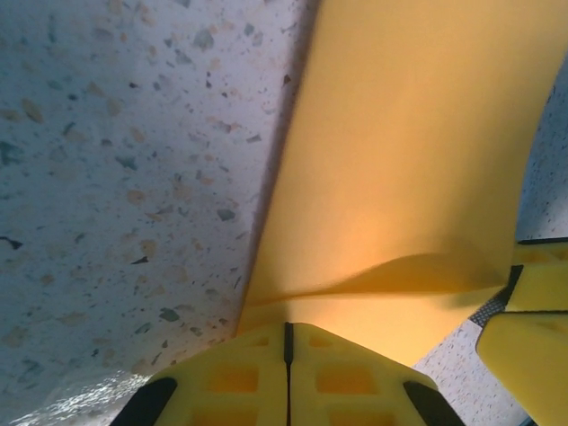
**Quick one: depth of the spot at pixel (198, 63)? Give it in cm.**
6 cm

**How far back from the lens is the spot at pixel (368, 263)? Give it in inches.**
4 in

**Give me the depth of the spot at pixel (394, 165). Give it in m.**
0.09 m

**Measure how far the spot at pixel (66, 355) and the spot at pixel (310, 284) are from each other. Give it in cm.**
6 cm

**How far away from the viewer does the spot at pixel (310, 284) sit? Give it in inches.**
4 in

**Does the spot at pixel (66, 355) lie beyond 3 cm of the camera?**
yes

